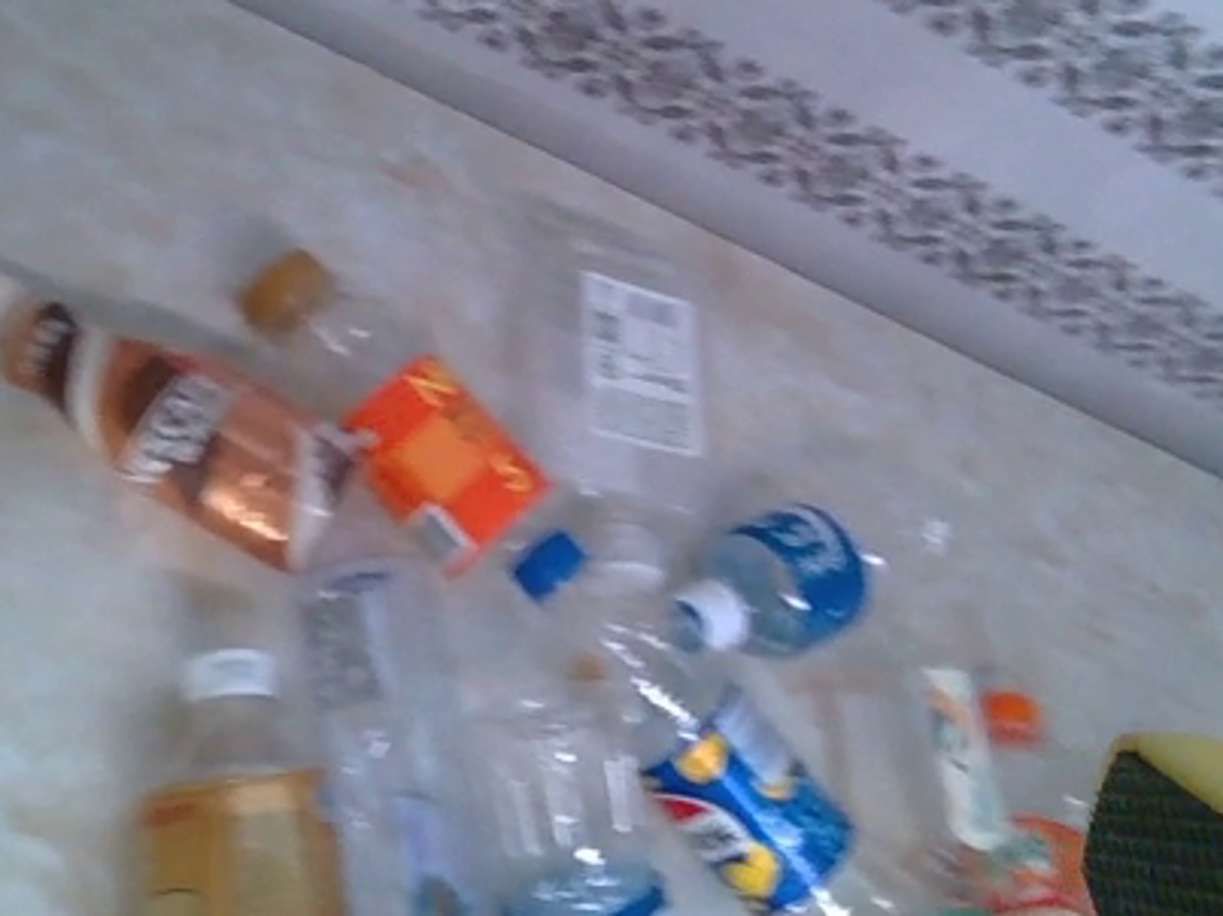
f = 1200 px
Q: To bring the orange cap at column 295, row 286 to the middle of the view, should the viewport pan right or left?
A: left
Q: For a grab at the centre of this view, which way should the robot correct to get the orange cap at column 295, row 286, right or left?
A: left
